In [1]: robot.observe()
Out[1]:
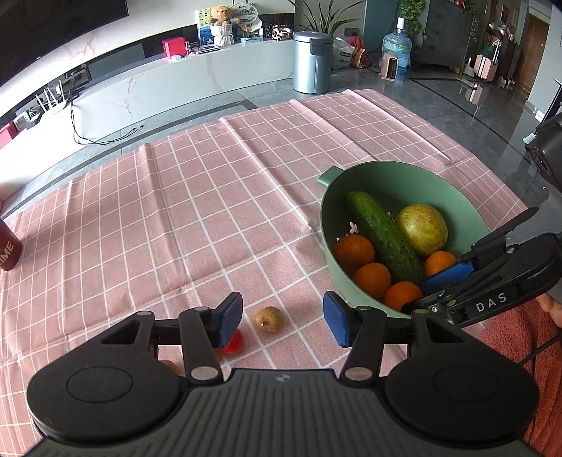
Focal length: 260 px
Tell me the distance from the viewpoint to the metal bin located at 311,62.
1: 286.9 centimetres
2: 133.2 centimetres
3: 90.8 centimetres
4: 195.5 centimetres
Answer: 2
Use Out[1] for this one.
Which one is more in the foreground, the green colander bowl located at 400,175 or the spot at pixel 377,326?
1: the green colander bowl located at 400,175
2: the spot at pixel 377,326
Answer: 2
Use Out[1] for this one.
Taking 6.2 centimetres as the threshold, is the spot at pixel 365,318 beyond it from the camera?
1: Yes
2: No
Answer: 1
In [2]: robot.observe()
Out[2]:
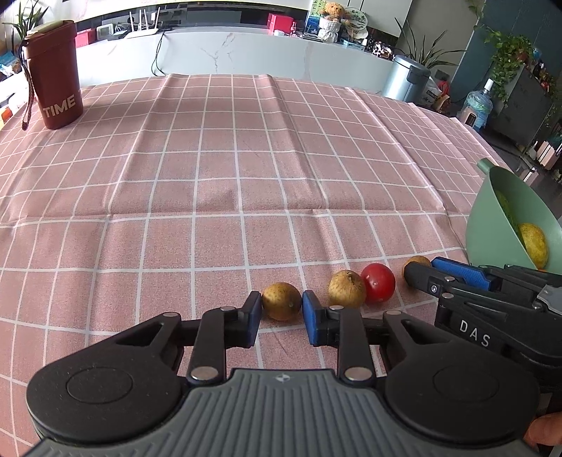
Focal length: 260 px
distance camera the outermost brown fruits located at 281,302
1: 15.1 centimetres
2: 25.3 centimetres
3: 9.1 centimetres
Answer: 1
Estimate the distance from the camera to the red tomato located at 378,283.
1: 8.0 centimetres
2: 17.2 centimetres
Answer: 2
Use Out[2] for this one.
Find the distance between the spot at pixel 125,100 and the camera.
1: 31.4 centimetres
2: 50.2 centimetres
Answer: 1
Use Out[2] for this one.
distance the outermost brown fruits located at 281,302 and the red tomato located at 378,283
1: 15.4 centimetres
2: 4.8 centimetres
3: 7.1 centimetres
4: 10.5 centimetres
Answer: 3
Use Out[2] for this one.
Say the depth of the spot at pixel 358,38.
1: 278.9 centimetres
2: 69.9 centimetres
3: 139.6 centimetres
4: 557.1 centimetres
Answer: 3
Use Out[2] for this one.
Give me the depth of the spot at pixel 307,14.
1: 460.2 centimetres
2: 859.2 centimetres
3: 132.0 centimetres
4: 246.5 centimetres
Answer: 3
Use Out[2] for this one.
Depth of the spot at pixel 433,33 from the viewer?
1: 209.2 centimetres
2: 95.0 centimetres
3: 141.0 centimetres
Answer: 3
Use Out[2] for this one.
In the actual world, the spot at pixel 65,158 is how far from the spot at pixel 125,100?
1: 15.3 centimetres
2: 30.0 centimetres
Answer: 1
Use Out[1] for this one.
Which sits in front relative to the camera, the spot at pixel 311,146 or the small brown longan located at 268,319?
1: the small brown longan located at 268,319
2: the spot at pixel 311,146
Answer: 1
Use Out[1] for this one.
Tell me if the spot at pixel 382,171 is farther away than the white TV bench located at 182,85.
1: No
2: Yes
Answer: 1
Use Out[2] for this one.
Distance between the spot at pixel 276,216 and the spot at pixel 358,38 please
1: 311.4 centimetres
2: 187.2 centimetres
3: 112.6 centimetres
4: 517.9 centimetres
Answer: 2
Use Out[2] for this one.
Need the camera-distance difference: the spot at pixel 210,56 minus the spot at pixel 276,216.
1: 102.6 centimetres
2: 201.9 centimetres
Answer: 1
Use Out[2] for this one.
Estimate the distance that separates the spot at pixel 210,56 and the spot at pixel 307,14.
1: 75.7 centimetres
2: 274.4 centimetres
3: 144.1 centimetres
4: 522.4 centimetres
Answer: 1
